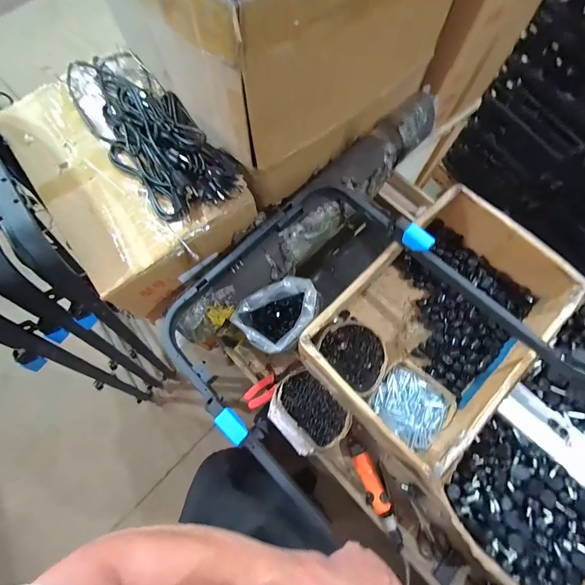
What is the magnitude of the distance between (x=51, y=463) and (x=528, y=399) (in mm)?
1945

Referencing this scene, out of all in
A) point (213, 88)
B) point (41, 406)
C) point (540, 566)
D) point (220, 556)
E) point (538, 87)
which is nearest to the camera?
point (220, 556)

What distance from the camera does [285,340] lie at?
637 millimetres

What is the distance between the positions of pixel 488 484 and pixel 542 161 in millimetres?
1177

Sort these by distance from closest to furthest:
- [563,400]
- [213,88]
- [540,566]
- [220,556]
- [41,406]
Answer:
[220,556]
[213,88]
[540,566]
[563,400]
[41,406]

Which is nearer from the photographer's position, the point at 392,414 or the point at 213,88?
the point at 213,88

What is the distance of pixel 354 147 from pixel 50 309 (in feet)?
2.449

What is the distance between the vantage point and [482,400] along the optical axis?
57.8cm

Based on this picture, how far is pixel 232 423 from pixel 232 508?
297 mm

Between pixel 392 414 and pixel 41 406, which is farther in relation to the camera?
pixel 41 406

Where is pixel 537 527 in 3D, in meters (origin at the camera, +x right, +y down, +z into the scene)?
(0.469, 0.451, 0.568)

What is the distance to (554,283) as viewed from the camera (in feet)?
2.151

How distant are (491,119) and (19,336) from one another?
182.8 cm

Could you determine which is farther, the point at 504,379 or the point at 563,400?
the point at 563,400

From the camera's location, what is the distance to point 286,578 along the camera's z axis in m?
0.333

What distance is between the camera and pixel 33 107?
0.624 meters

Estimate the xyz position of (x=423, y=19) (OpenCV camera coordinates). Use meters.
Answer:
(0.263, -0.549, 0.596)

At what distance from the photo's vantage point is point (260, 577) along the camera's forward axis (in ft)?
1.062

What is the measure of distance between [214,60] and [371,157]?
41.2 centimetres

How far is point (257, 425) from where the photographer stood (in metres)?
1.242

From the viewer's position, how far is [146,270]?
0.542 metres

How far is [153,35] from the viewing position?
1.758ft

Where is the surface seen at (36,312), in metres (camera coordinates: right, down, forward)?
(-0.480, 0.037, 0.557)
